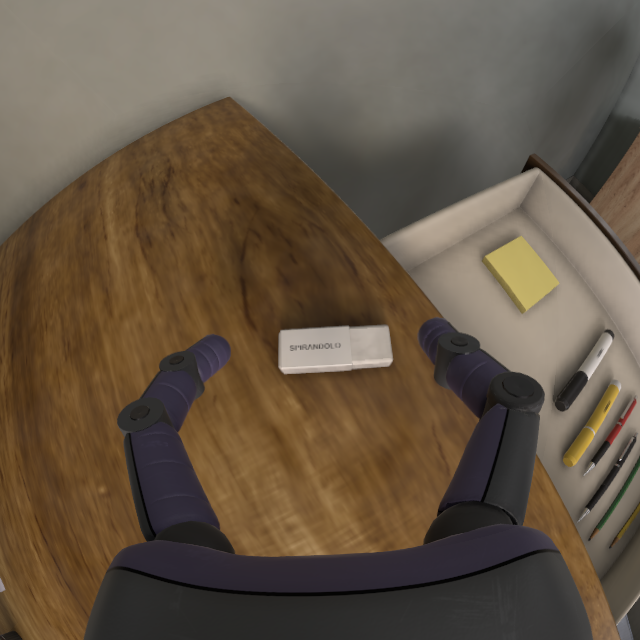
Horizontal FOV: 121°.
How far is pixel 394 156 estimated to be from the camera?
613 millimetres

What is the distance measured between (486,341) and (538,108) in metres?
1.047

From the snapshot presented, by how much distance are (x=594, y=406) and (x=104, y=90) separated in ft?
2.214

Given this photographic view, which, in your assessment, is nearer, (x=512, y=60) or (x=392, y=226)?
(x=512, y=60)

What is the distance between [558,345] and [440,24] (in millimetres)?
574

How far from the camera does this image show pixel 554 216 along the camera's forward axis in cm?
29.3

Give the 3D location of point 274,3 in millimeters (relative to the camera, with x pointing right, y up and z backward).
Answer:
(-58, 404, -231)

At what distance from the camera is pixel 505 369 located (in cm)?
8.9

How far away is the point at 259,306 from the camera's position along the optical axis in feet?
0.615

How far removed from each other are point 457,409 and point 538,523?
0.098m

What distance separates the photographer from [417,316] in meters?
0.179

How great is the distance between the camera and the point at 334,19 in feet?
0.924

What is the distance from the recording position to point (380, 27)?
315mm

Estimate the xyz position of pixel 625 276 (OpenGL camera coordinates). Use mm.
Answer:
(363, 52, -225)

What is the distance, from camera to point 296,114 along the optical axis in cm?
41.1

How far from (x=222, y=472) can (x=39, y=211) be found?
0.418 meters

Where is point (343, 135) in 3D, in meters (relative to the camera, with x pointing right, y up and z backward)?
(0.044, 0.347, -0.496)

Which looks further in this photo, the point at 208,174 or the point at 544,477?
the point at 208,174

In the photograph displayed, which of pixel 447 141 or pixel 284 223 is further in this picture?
pixel 447 141

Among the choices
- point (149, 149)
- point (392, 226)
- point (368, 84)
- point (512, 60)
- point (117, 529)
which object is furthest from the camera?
point (392, 226)

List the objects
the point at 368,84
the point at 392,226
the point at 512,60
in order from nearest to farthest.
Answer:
the point at 368,84 < the point at 512,60 < the point at 392,226

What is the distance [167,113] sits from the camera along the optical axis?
0.989 ft

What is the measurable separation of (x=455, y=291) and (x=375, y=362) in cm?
18.1
